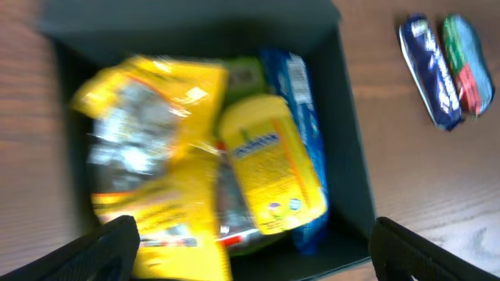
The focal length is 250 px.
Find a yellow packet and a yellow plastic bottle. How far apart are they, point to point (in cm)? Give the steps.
Yellow packet: at (170, 205), depth ≈ 15.0 cm
Yellow plastic bottle: at (275, 172), depth ≈ 16.3 cm
Difference in the image plane ≈ 6.6 cm
Depth difference = 16.3 − 15.0 = 1.3 cm
Distance = √(difference in the image plane² + depth difference²) = √(6.6² + 1.3²) = 6.7 cm
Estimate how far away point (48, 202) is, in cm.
19.7
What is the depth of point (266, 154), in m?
0.166
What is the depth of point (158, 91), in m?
0.151
